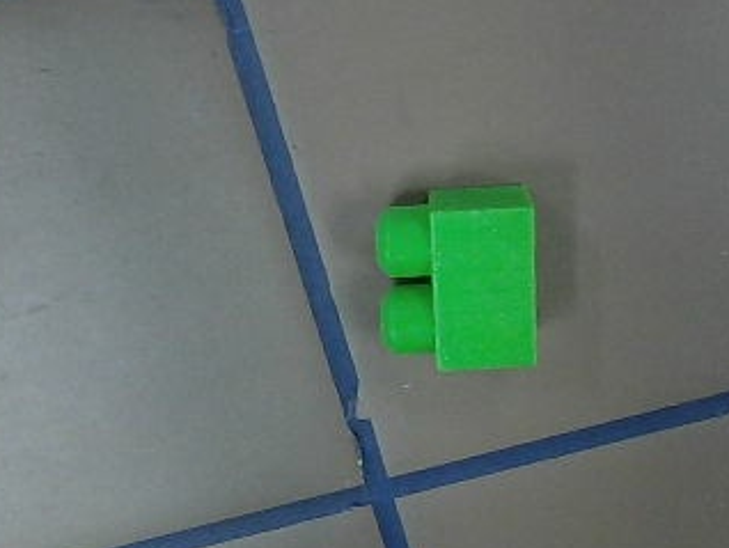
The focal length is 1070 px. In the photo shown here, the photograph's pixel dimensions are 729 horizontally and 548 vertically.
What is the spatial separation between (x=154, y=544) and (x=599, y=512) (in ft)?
0.62

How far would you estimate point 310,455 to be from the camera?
0.45 meters

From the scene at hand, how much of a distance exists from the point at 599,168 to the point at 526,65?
0.162ft

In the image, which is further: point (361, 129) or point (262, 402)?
point (262, 402)

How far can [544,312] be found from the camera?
0.42 metres

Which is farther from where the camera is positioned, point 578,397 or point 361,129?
point 578,397

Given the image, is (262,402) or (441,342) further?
(262,402)

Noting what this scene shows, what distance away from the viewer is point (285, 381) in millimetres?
438

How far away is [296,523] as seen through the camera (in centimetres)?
46.1

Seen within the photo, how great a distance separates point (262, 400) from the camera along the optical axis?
17.36 inches

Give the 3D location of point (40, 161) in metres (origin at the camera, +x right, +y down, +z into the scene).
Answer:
(-0.123, -0.043, 0.408)

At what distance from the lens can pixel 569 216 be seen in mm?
410

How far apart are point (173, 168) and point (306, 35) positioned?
2.85 inches

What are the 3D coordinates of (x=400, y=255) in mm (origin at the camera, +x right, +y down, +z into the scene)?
(13, -7, 392)

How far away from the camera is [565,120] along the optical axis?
39.7 centimetres

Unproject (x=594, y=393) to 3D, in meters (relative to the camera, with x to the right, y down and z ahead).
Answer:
(0.094, 0.049, 0.436)

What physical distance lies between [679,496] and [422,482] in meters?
0.11

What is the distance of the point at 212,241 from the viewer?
418 mm

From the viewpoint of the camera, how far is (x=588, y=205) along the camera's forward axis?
16.08 inches

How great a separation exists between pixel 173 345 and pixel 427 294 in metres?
0.11

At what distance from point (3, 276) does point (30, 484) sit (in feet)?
0.30
